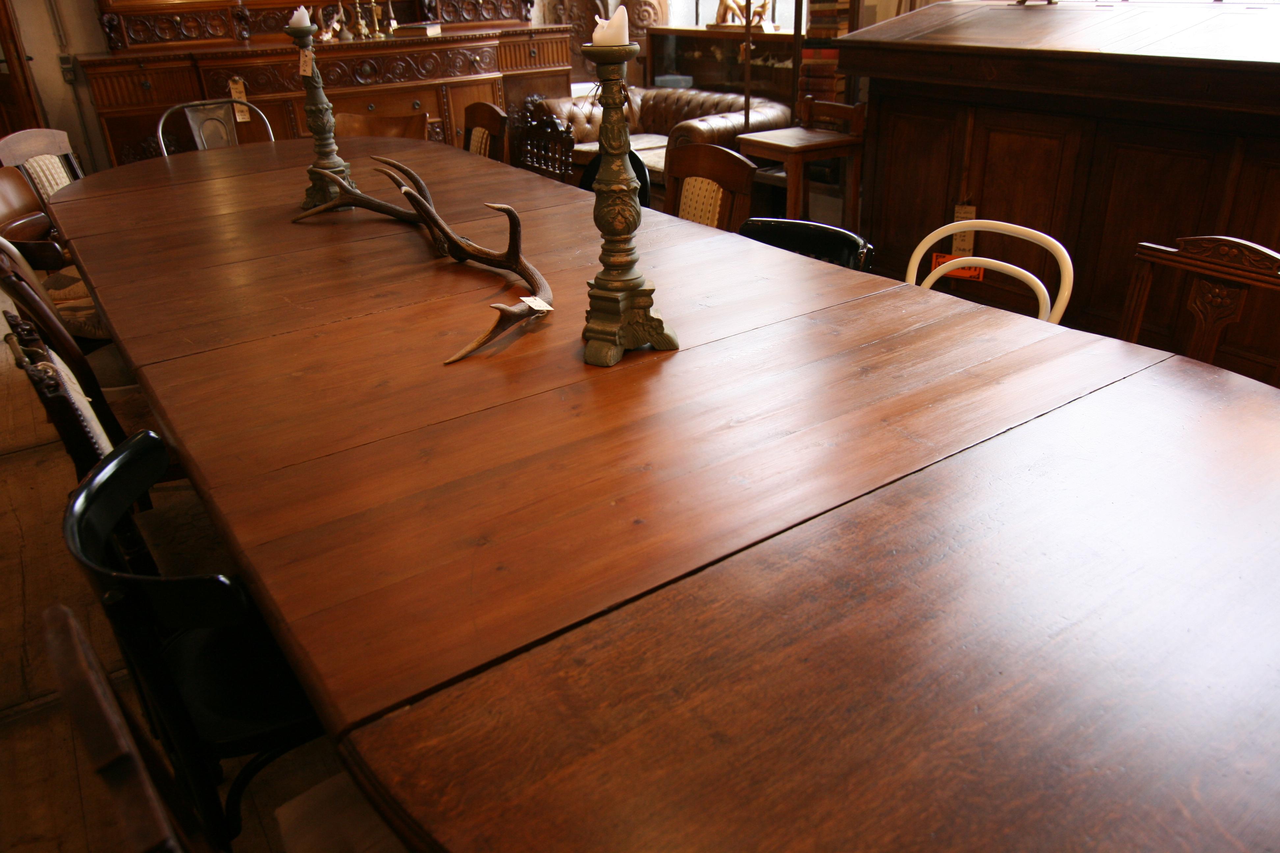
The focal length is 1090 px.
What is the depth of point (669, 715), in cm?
114.0
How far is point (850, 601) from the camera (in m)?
1.254
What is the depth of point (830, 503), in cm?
139.8
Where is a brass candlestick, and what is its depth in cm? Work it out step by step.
Location: (618, 229)
Opposite edges: (611, 45), (621, 357)
Size in the image = √((621 − 611)² + (357 − 45)²) = 312 px
Actual size ≈ 49.2 cm
Depth = focal length × actual size / size in the image = 1090 × 49.2 / 312 = 171.9 cm
